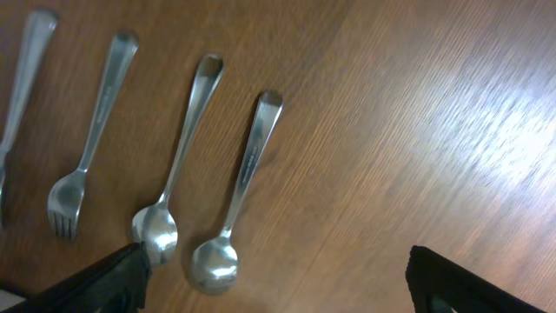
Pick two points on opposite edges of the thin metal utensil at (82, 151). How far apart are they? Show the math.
Actual span ≈ 18.2 cm
Opposite edges: (56, 233), (122, 33)
Span in pixels = √((122 - 56)² + (233 - 33)²) = 211 px
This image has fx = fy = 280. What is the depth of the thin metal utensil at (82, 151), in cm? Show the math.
Distance = focal length · actual span / span in pixels = 280 · 18.2 / 211 = 24.2 cm
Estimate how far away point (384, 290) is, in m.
0.245
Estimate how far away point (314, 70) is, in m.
0.220
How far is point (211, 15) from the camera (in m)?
0.216
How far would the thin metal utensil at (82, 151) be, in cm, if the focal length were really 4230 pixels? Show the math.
Distance = focal length · actual span / span in pixels = 4230 · 18.2 / 211 = 364.9 cm
